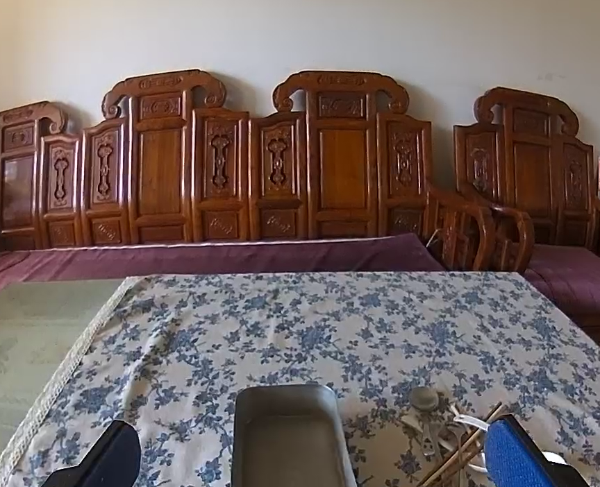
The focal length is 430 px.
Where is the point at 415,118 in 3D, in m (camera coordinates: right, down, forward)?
(0.463, -0.518, 1.651)

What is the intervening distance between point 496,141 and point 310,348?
1.357 m

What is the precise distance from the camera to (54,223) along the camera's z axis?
5.345 feet

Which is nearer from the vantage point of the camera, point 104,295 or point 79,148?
point 104,295

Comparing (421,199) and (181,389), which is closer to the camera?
(181,389)

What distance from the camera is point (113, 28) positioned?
60.22 inches

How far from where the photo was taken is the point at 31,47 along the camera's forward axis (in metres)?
1.526

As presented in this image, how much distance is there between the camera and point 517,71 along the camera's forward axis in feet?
5.177

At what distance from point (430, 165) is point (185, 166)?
3.140 ft

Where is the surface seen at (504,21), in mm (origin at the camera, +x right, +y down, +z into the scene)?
(858, -992, 1518)

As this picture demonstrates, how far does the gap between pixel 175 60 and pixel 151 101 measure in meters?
0.197

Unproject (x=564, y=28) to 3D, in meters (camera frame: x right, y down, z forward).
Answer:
(1.179, -1.040, 1.504)

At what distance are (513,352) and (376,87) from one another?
1.219 meters

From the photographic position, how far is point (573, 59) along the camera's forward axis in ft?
5.055

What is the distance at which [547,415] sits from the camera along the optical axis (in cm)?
50.4

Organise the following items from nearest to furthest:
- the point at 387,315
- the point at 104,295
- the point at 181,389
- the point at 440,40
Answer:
the point at 181,389, the point at 387,315, the point at 104,295, the point at 440,40

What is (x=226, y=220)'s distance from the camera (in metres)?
1.635

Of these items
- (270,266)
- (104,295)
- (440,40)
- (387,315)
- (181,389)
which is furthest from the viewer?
(440,40)

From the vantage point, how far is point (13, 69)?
1546mm

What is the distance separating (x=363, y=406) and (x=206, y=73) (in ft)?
4.729

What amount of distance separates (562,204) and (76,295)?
1.838 metres

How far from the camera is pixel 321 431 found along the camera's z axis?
0.499m

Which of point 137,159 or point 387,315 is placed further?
point 137,159
